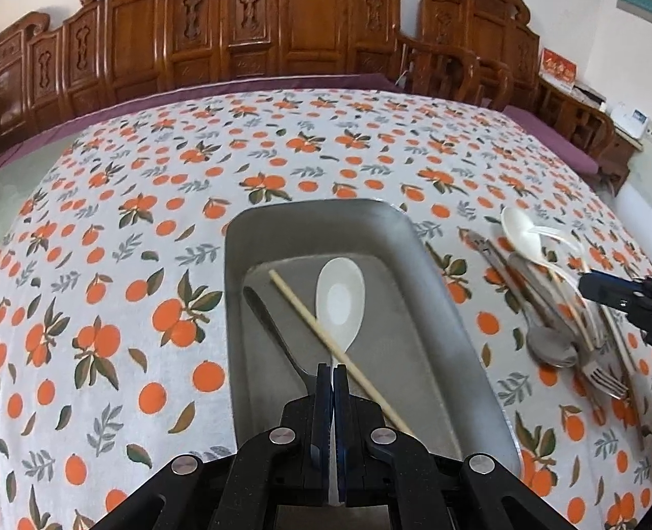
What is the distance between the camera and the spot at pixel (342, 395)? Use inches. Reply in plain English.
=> The range from the camera to the spot at pixel (342, 395) is 3.8 in.
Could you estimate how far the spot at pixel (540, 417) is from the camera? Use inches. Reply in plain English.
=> The camera sees the spot at pixel (540, 417) at a depth of 6.6 in.
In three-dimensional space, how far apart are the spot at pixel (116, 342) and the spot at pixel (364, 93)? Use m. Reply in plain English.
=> The spot at pixel (116, 342) and the spot at pixel (364, 93) sit about 0.618 m from each other.
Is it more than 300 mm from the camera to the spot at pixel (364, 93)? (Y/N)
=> Y
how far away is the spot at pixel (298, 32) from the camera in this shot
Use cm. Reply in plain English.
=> From the lens, the spot at pixel (298, 32) is about 97.1 cm away.
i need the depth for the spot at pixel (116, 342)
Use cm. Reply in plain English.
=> The distance from the camera to the spot at pixel (116, 342) is 18.6 cm.
